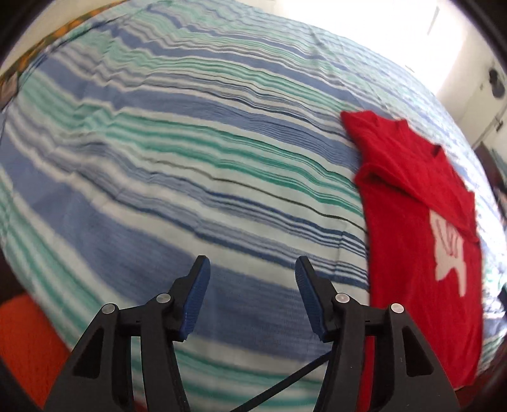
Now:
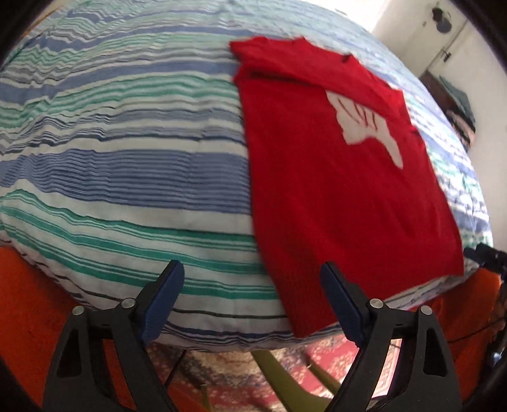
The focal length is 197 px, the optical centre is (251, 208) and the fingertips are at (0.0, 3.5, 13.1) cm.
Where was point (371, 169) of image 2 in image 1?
[446, 308]
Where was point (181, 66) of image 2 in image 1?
[294, 135]
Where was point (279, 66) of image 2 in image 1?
[396, 171]
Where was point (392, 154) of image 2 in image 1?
[460, 282]
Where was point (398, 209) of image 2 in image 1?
[451, 348]
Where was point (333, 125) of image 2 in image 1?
[431, 261]
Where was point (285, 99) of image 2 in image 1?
[402, 224]
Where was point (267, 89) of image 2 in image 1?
[389, 208]
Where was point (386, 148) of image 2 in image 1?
[459, 277]
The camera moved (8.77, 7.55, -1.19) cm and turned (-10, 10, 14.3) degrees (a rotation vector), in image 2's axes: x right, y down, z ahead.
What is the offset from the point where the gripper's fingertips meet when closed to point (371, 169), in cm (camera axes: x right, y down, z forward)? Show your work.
Match in image 1: (446, 308)
Lens distortion: too large to triangulate
Depth by eye ~ 17.3 cm
Right of the camera ~ 12.5 cm
Down from the camera ~ -4.1 cm
Offset = (right, down, depth) - fingertips = (12.5, -4.1, 17.3) - (0.0, 3.5, 13.1) = (12.5, -7.6, 4.2) cm
If I closed now, would that point be between the fingertips? no
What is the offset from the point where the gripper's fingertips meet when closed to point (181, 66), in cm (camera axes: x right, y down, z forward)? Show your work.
Match in image 1: (294, 135)
Lens distortion: too large to triangulate
Depth by eye ~ 21.0 cm
Right of the camera ~ -9.8 cm
Down from the camera ~ -20.1 cm
Offset = (right, down, depth) - fingertips = (-9.8, -20.1, 21.0) - (0.0, 3.5, 13.1) = (-9.8, -23.6, 7.9) cm
If I closed now, would that point be between the fingertips? no
